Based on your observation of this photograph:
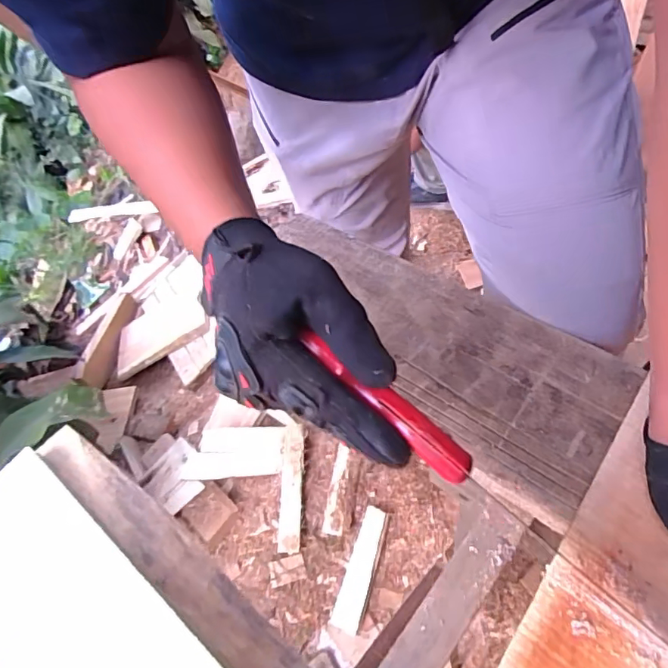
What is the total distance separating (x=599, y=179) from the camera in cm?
39.7

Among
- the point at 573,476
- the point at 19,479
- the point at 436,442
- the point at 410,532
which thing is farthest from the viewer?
the point at 410,532

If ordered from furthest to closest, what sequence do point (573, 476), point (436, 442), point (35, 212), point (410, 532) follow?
point (35, 212), point (410, 532), point (573, 476), point (436, 442)

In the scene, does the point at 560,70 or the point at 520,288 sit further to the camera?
the point at 520,288

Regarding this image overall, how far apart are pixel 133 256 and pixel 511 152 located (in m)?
1.656

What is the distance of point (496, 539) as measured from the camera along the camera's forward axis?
1.262 feet

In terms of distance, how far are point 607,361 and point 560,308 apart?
0.061 metres

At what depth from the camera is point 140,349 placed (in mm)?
1441

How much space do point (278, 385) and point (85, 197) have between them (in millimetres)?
2432

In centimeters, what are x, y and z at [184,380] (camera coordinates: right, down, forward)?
(-37.6, 11.0, 134.7)

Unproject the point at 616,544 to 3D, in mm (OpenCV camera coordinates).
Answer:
(185, 135, 324)

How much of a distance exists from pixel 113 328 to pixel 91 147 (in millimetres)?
1409

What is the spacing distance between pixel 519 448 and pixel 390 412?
0.169 meters

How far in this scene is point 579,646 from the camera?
0.299 m

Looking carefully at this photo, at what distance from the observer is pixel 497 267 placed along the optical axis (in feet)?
1.551

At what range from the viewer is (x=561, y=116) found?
1.282 feet

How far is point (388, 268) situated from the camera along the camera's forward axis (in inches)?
20.35

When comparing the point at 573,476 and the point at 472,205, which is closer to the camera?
the point at 573,476

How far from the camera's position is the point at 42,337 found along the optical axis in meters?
1.578

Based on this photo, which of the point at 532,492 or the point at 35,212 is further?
the point at 35,212

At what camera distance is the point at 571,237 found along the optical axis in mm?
421

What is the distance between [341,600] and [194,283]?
944mm

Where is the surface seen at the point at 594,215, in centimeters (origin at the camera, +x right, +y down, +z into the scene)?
(23.1, -10.6, 41.0)
